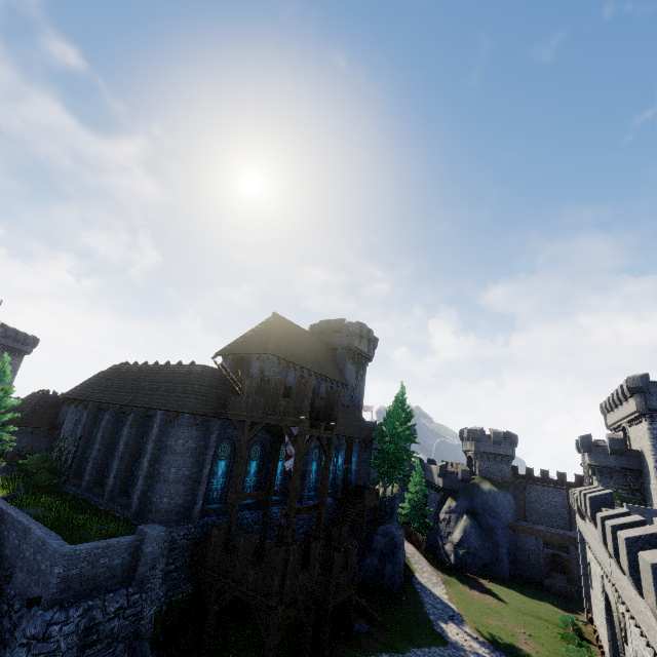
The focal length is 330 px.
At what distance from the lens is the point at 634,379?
34594 millimetres

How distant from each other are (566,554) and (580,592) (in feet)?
11.9

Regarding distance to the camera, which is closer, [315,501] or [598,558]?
[598,558]

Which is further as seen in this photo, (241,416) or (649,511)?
(649,511)

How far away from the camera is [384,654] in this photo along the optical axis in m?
20.2

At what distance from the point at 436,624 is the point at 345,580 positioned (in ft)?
47.9

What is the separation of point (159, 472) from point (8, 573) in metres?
6.77

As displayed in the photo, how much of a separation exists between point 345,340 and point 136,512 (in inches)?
1160

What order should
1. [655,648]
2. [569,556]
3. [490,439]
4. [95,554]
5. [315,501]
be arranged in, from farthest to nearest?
1. [490,439]
2. [569,556]
3. [315,501]
4. [95,554]
5. [655,648]

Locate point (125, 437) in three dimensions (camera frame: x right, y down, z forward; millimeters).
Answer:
(-12797, 6901, 20734)

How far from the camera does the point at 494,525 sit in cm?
4291

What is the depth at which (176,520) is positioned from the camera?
717 inches

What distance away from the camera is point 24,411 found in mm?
31969

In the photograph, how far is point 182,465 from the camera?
61.4 ft

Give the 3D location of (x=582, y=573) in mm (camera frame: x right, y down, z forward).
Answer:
(24919, 24013, 32219)

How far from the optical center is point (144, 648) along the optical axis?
46.3 feet

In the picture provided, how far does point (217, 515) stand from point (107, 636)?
7355 mm

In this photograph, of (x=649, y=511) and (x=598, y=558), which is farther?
(x=649, y=511)

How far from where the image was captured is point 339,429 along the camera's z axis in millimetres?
33375

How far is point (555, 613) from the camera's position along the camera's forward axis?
3023 centimetres

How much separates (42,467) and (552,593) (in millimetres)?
52719

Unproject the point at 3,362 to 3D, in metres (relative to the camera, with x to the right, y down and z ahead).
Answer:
(-26.57, 2.81, 26.86)

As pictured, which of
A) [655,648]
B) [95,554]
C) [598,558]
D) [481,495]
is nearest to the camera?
[655,648]
